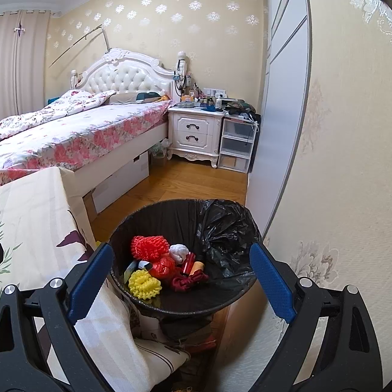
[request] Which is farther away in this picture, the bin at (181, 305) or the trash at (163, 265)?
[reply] The trash.
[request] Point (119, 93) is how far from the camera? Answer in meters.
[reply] ~1.889 meters.
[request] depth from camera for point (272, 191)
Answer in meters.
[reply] ~0.522 meters.
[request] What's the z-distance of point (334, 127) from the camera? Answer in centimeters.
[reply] ~17.8 centimeters.
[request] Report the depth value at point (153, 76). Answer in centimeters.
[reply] ~179.2 centimeters.
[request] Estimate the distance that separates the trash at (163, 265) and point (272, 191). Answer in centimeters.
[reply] ~38.1 centimeters.
